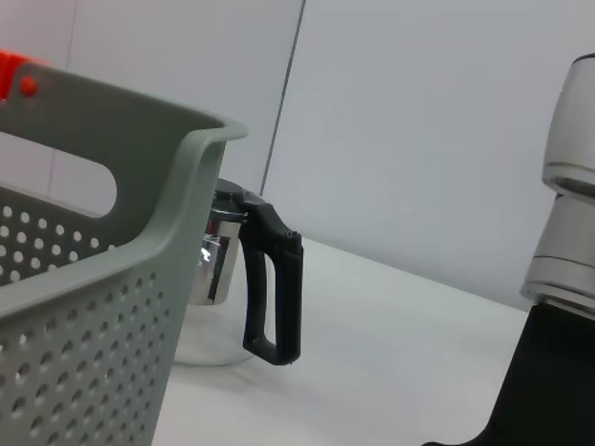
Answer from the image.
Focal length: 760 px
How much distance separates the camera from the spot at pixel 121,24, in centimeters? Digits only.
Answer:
62.8
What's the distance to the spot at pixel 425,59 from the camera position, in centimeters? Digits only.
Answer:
86.5
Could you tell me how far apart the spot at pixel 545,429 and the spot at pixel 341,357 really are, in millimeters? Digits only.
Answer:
311
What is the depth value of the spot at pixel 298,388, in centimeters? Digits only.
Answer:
53.4
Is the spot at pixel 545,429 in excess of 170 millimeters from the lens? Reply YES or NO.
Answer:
YES
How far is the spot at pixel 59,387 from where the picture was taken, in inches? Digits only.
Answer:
9.1
